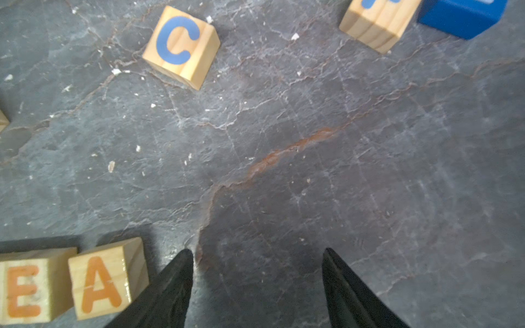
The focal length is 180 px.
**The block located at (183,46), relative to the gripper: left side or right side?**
left

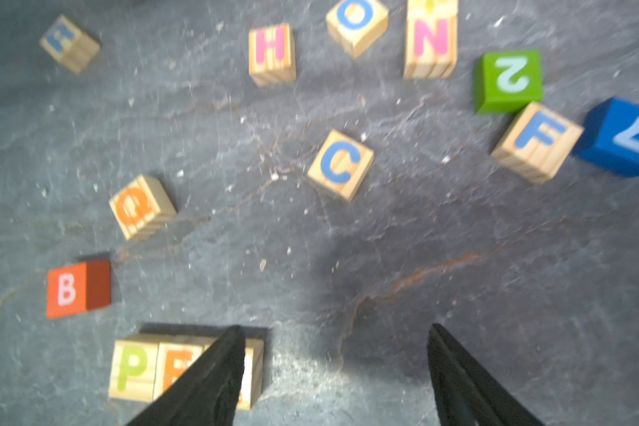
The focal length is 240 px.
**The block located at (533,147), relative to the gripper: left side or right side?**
right

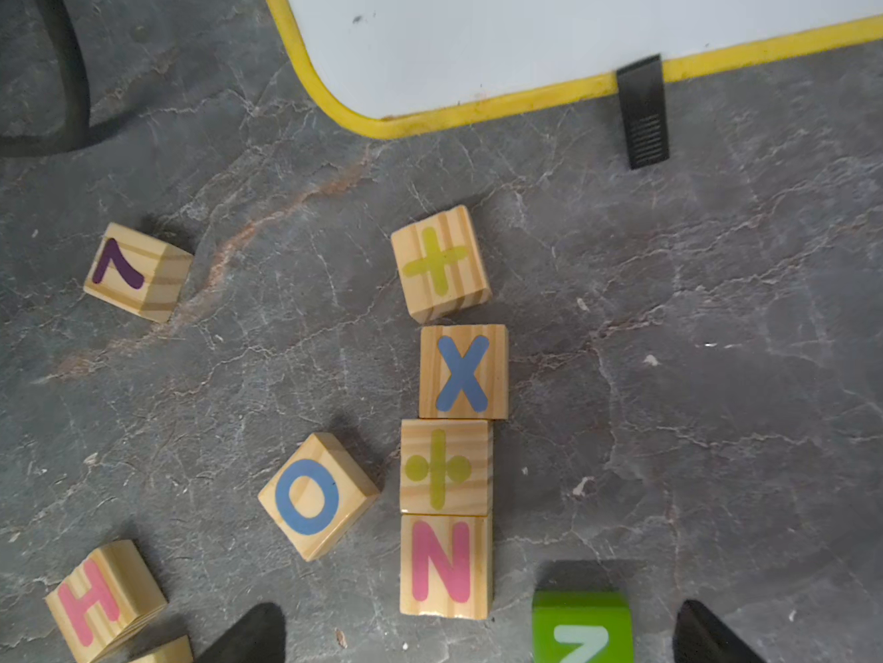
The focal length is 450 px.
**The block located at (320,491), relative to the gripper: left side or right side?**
left

